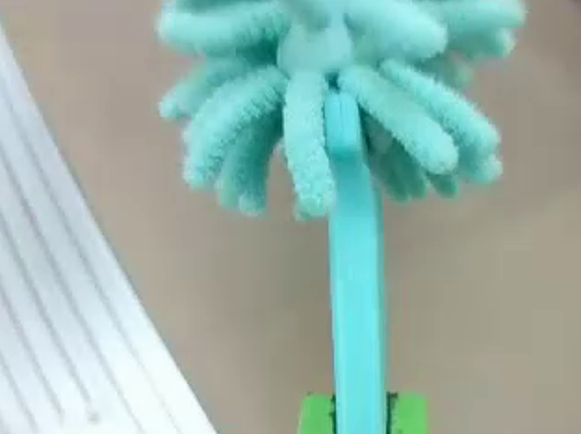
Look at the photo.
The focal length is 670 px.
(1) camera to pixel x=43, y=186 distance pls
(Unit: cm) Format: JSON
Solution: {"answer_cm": 66.5}
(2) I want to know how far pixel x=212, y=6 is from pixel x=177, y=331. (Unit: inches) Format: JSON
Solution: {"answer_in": 14.6}
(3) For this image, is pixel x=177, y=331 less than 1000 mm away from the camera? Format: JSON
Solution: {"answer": true}
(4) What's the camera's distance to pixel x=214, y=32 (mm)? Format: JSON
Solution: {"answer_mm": 118}
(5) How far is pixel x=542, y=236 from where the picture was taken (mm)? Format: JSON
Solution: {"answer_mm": 475}
